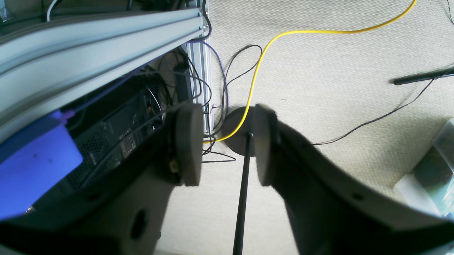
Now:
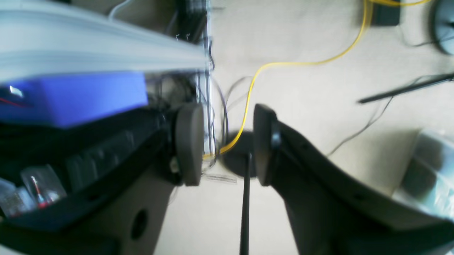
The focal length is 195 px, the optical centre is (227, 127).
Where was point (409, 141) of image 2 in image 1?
[435, 129]
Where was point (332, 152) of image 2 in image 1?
[345, 135]
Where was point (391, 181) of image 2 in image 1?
[402, 167]
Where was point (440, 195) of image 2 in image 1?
[450, 192]
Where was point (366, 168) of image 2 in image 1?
[379, 153]
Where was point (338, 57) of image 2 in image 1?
[380, 22]
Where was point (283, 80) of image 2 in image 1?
[301, 50]
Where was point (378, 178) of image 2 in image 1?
[390, 163]
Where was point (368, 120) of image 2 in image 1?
[397, 103]
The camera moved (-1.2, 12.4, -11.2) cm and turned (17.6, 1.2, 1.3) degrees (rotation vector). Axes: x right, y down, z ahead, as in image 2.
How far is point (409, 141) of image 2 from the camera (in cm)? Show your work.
Same point in image 1: (435, 129)
Lens distortion: small
Without the rotation = (435, 129) rotated by (-17.6, -1.2, -1.3) degrees = (437, 185)
Shift in y = 185 - 141 = 44 px
Pixels from centre = 185 - 127 = 58 px
Depth = (focal length * move down - pixels from centre * move ahead) / shift = (195 * 12.4 - 58 * (-11.2)) / 44 = (2418 - (-649.6)) / 44 = 3067.6 / 44 = 69.7 cm
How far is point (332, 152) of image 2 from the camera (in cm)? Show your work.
Same point in image 1: (345, 135)
Lens distortion: small
Without the rotation = (345, 135) rotated by (-17.6, -1.2, -1.3) degrees = (347, 194)
Shift in y = 194 - 152 = 42 px
Pixels from centre = 194 - 127 = 67 px
Depth = (focal length * move down - pixels from centre * move ahead) / shift = (195 * 12.4 - 67 * (-11.2)) / 42 = (2418 - (-750.4)) / 42 = 3168.4 / 42 = 75.4 cm
